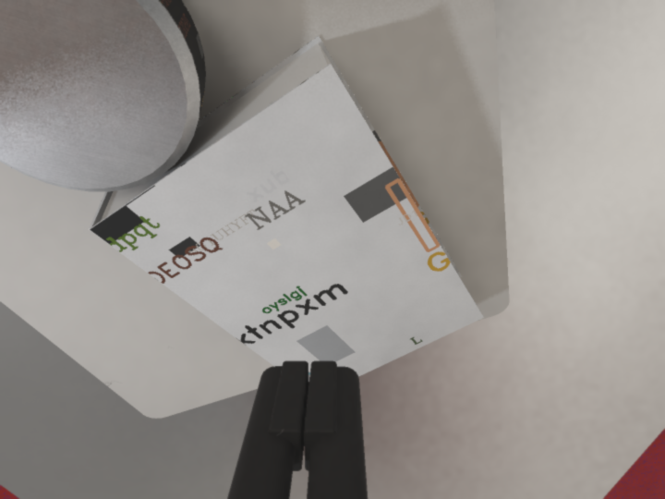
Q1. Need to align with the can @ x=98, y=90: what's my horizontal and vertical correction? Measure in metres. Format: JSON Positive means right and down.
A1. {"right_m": -0.071, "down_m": -0.088}

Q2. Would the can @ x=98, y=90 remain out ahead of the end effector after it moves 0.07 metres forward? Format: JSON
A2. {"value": false}

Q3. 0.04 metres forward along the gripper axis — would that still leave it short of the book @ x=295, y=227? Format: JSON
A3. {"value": true}

